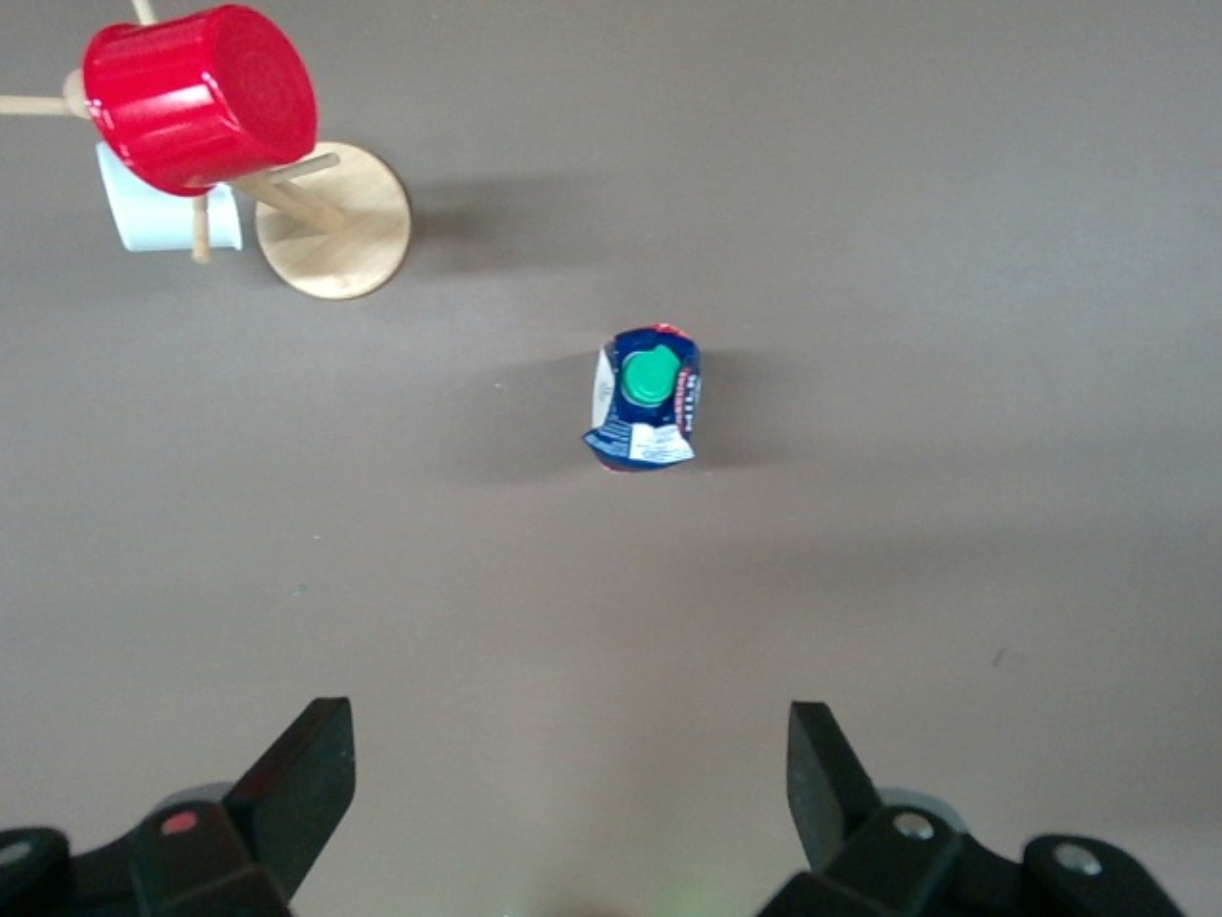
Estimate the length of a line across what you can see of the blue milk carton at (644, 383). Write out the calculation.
Physical size ≈ 8.7 cm
Opposite edges: (637, 470), (650, 327)
Size in pixels = √((650 - 637)² + (470 - 327)²) = 144 px
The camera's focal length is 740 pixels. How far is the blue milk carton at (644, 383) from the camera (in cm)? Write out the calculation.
Distance = focal length × physical size / size in pixels = 740 × 8.7 / 144 = 44.7 cm
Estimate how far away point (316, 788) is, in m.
0.134
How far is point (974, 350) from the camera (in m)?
0.623
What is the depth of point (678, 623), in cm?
65.6
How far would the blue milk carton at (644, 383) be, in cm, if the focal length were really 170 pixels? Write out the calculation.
Distance = focal length × physical size / size in pixels = 170 × 8.7 / 144 = 10.3 cm
